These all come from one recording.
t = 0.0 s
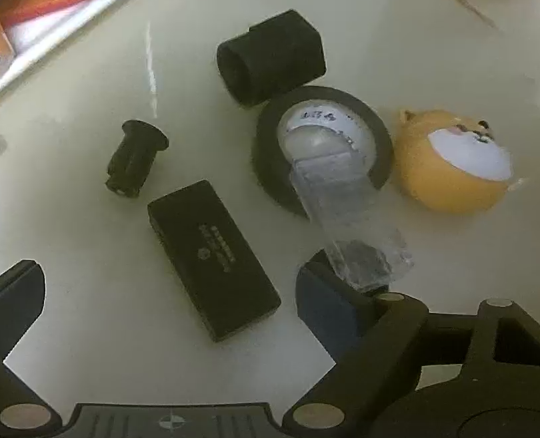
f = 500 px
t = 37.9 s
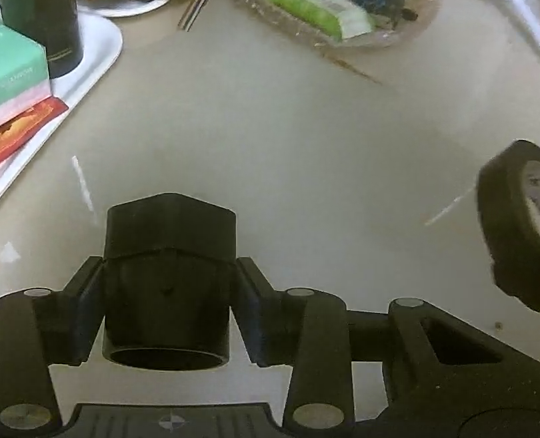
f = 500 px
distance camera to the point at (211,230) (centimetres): 14
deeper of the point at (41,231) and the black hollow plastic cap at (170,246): point at (41,231)
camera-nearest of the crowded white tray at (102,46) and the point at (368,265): point at (368,265)
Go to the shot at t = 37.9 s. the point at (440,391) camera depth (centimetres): 7
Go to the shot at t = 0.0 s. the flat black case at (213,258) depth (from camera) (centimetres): 21
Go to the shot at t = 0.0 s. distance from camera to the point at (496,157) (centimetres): 23
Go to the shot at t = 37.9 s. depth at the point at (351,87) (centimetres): 42
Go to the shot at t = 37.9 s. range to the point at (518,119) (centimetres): 42
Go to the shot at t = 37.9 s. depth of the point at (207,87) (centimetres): 40
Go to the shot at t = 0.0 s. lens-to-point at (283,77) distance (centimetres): 25
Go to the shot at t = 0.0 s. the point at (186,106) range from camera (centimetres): 26
